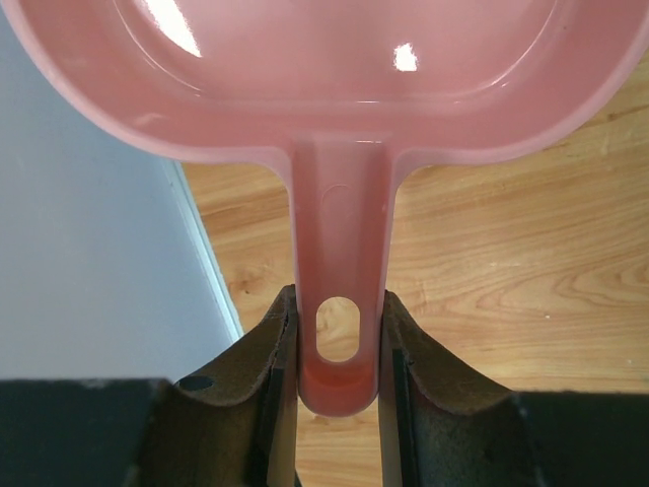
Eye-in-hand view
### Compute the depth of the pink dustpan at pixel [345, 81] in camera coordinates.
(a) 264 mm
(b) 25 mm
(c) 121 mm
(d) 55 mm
c

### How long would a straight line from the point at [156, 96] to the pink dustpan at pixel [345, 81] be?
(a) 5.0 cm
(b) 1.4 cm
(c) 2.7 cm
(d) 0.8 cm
a

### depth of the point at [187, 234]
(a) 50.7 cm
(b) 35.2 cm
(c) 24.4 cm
b

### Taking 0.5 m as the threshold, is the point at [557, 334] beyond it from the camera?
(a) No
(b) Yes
a

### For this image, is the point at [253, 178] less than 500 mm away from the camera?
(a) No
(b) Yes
b

